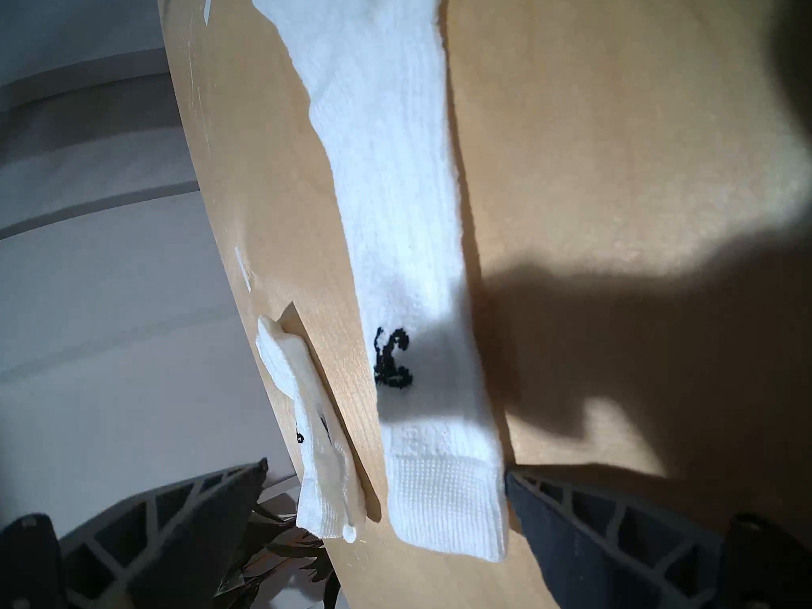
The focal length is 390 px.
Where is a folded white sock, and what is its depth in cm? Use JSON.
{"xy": [304, 427], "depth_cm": 24.1}
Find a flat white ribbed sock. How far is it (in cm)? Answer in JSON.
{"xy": [392, 190], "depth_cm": 11.8}
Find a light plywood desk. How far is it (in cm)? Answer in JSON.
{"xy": [614, 134], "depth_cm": 6.3}
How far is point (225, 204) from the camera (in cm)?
33.6
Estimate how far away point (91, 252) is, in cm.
130.4
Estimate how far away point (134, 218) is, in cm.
138.4
